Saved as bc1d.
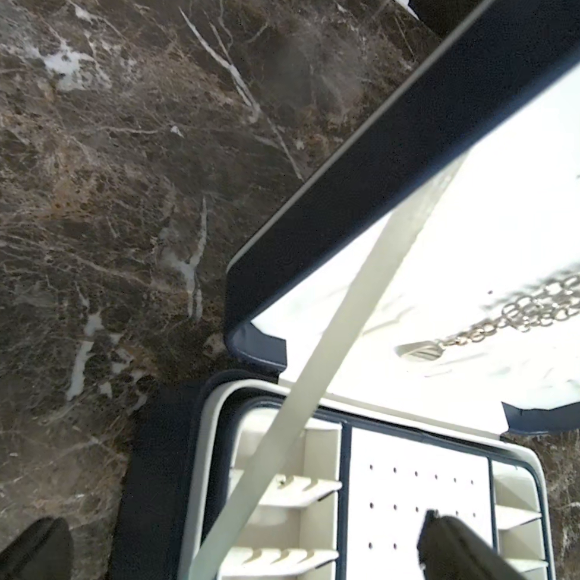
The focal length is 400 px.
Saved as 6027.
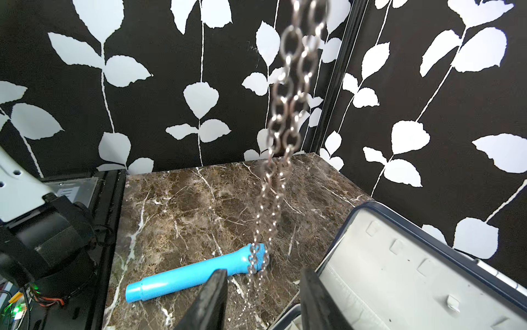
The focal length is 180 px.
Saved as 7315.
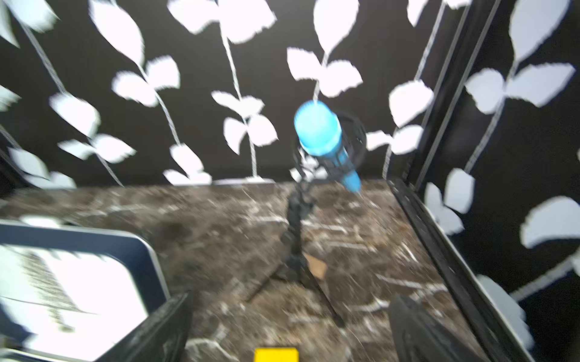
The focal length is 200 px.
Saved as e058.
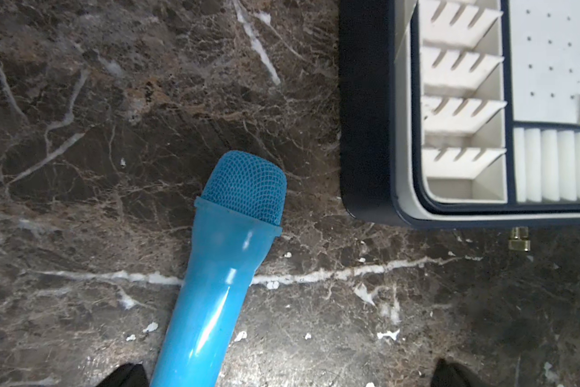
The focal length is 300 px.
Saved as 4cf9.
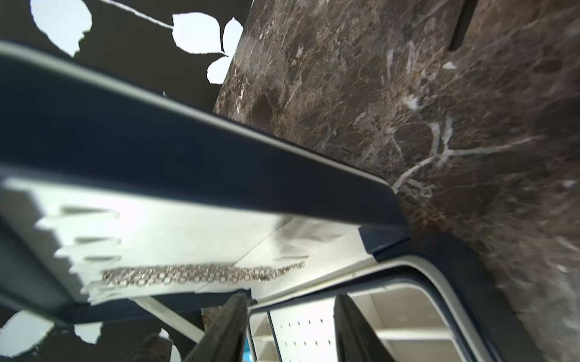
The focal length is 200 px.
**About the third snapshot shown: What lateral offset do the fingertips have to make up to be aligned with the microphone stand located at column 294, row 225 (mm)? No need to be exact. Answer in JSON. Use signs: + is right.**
{"right_mm": 8}

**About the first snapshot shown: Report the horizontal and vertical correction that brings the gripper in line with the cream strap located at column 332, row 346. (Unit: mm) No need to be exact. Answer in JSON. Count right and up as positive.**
{"right_mm": 20, "up_mm": 39}

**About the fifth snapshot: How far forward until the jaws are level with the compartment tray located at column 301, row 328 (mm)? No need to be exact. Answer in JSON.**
{"value_mm": 43}

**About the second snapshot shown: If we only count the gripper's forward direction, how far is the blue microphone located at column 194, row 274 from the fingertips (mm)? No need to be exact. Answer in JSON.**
{"value_mm": 141}

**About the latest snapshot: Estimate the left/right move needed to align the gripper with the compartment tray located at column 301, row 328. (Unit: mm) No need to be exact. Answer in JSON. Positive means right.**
{"right_mm": 12}

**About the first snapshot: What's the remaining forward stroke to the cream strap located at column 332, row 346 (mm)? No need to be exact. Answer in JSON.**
{"value_mm": 17}

